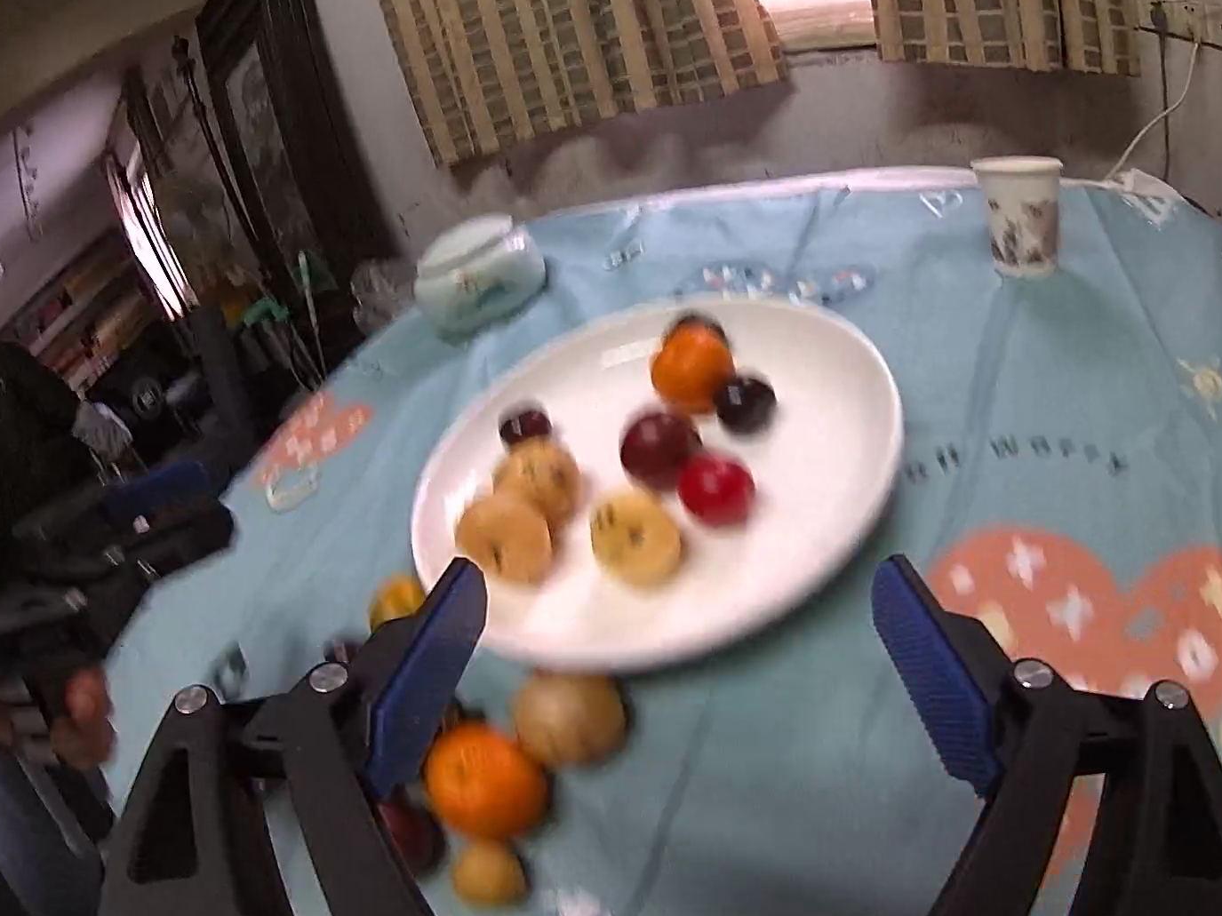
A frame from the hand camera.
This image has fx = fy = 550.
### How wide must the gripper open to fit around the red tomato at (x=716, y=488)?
The width across the red tomato at (x=716, y=488) works out to 33 mm.

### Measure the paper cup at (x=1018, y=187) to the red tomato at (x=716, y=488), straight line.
The paper cup at (x=1018, y=187) and the red tomato at (x=716, y=488) sit about 295 mm from each other.

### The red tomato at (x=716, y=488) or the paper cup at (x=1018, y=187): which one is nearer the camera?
Of the two, the red tomato at (x=716, y=488) and the paper cup at (x=1018, y=187), the one nearest the camera is the red tomato.

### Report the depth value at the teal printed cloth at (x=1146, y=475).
The camera's distance to the teal printed cloth at (x=1146, y=475) comes out to 185 mm.

